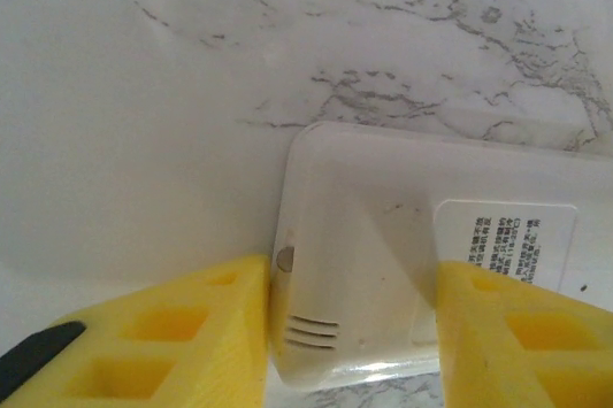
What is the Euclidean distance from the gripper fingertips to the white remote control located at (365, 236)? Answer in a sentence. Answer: The gap between the jaw tips and the white remote control located at (365, 236) is about 1.8 cm.
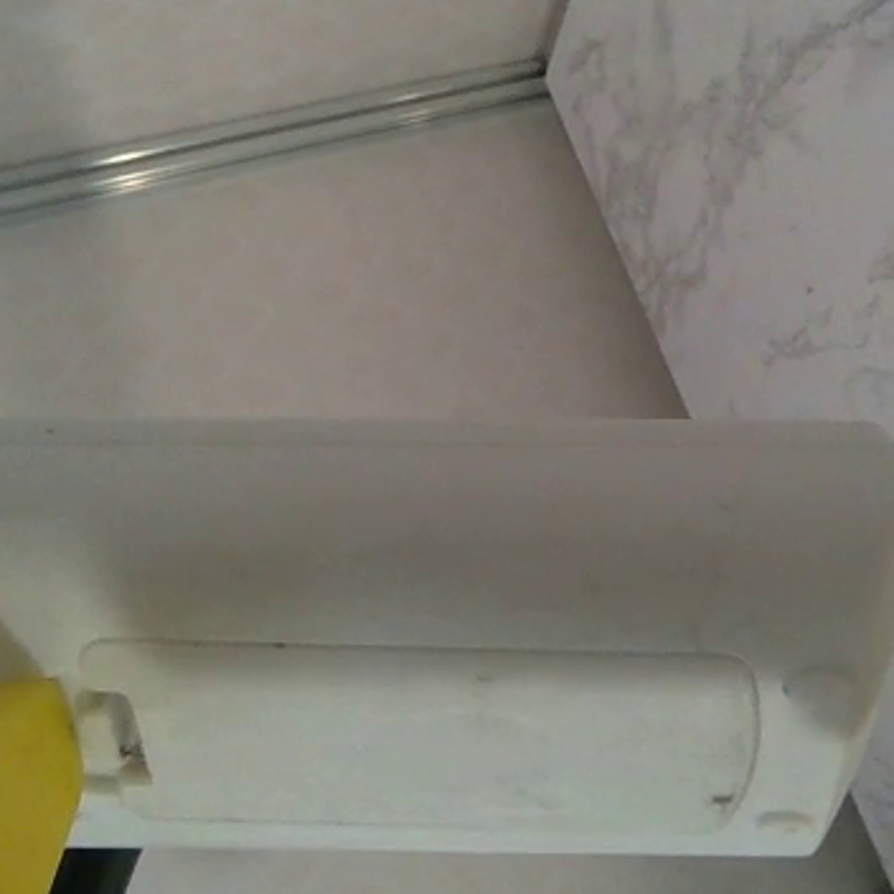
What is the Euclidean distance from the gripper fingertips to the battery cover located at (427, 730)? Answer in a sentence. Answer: The gap between the jaw tips and the battery cover located at (427, 730) is about 1.1 cm.
